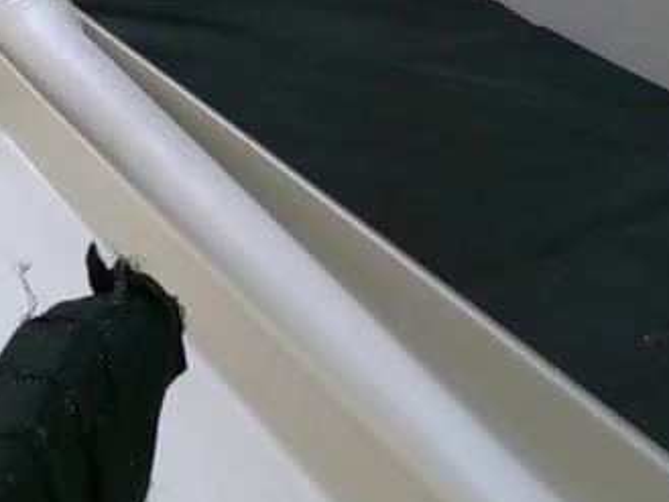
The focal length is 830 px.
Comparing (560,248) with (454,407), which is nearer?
(454,407)

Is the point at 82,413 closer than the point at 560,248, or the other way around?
the point at 82,413

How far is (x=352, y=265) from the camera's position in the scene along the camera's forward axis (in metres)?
0.261

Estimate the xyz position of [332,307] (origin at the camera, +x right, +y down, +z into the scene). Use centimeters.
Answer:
(0.0, 1.6, 24.0)

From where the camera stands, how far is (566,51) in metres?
0.554

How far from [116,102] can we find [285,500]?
187 millimetres

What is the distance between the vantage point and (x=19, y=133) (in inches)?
13.47

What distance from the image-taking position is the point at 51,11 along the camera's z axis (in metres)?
0.375

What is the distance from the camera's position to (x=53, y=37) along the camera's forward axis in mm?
359

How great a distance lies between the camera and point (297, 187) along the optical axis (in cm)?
28.5

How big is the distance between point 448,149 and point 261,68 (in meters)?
0.120

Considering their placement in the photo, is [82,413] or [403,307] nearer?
[82,413]

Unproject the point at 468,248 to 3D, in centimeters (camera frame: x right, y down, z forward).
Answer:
(5.2, -0.1, 31.6)

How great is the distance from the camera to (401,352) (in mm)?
228

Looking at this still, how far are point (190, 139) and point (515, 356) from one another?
16.1 cm

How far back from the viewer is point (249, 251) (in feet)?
0.855

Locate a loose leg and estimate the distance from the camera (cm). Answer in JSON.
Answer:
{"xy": [232, 220], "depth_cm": 27.3}

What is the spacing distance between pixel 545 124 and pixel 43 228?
0.264 meters
